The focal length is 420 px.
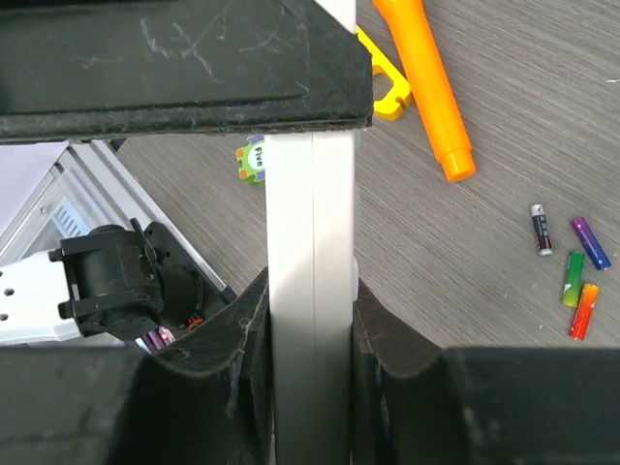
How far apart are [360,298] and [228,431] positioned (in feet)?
0.192

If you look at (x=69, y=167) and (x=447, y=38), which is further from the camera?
(x=69, y=167)

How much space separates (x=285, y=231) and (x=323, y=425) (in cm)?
5.1

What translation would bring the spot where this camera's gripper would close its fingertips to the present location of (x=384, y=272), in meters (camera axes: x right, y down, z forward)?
(0.068, 0.020, 0.235)

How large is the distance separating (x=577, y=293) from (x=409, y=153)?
0.606ft

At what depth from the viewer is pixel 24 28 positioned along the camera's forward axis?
7.4 centimetres

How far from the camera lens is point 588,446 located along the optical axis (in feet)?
0.097

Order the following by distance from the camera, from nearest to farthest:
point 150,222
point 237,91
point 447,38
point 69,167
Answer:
point 237,91 → point 447,38 → point 150,222 → point 69,167

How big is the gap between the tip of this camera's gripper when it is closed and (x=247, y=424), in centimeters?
7.5

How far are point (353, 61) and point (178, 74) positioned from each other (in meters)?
0.033

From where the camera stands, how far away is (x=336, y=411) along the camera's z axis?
0.345 ft

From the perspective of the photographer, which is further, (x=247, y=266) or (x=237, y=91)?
(x=247, y=266)

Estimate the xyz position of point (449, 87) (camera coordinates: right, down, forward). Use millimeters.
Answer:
(123, -128, 367)

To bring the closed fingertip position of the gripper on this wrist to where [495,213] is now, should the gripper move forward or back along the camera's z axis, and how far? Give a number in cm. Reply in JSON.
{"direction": "forward", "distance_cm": 20.6}

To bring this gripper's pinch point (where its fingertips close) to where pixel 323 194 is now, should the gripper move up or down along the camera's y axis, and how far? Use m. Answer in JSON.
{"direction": "up", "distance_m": 0.026}

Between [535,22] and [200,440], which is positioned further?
[535,22]

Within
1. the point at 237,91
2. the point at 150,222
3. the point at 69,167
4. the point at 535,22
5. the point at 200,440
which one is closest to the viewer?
the point at 200,440

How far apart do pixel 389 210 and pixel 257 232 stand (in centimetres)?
14.4

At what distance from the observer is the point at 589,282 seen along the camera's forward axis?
0.318 meters

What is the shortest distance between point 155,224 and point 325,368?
440 mm

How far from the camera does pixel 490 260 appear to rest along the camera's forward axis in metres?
0.350

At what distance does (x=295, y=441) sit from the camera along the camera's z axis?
106 mm

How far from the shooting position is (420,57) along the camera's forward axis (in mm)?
375

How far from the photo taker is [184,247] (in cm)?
48.3

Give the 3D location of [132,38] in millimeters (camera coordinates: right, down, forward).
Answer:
(-32, -35, 76)

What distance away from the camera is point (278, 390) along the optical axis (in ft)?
0.341

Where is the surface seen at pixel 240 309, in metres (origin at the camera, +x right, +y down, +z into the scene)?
(-0.017, 0.019, 0.105)
